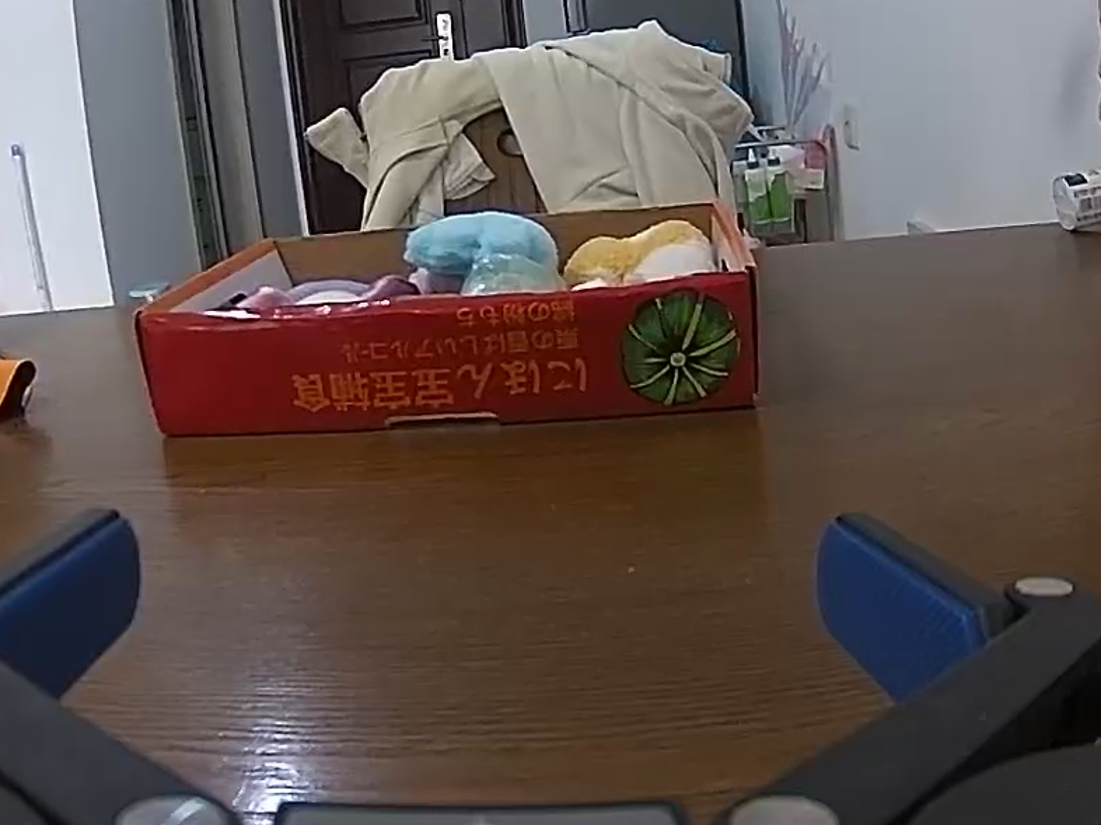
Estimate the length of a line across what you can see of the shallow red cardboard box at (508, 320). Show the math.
Physical size ≈ 32.2 cm
Edges: (138, 346), (753, 304)
Size in the image = sqrt((753 - 138)^2 + (346 - 304)^2) = 616 px
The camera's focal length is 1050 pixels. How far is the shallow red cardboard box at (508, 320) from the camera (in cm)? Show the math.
Depth = focal length * physical size / size in the image = 1050 * 32.2 / 616 = 54.9 cm
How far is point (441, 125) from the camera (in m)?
1.400
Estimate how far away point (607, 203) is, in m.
1.358
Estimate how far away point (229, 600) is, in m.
0.373
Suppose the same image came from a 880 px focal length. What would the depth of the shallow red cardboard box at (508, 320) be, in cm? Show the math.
Depth = focal length * physical size / size in the image = 880 * 32.2 / 616 = 46.0 cm
